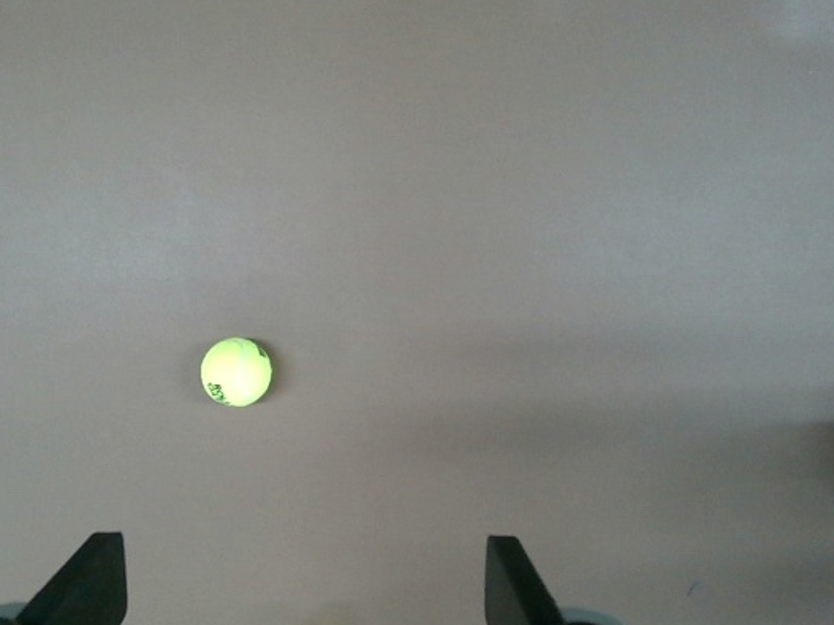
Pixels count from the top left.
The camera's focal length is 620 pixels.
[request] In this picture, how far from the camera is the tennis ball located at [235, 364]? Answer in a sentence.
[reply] It's 583 millimeters away.
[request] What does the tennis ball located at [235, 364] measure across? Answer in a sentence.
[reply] It measures about 67 millimeters.
